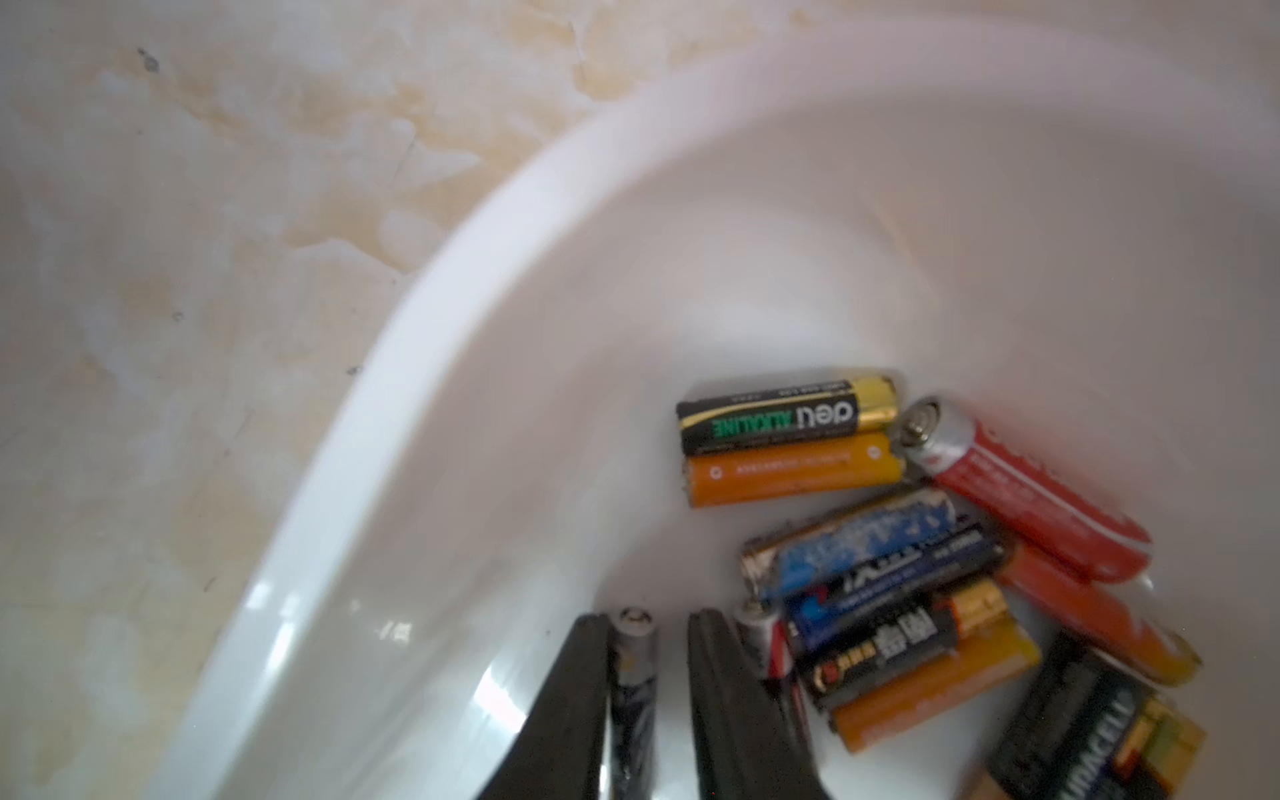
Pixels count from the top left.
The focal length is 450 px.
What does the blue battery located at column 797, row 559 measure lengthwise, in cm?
4.4 cm
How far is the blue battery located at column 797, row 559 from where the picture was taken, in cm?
8.9 cm
